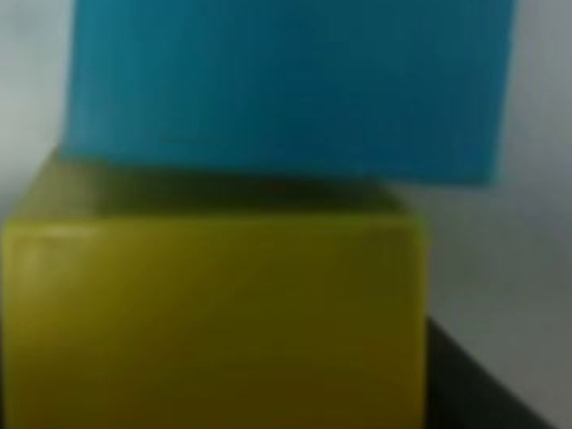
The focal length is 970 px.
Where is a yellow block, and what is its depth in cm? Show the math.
Position in the image: (213, 348)
Opposite edges: (2, 328), (425, 328)
Size in pixels = 425 - 2 = 423 px
Physical size ≈ 4.3 cm
Distance = focal length × physical size / size in pixels = 970 × 4.3 / 423 = 9.9 cm
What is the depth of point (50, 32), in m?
0.129
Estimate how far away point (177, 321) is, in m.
0.097
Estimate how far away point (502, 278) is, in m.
0.130
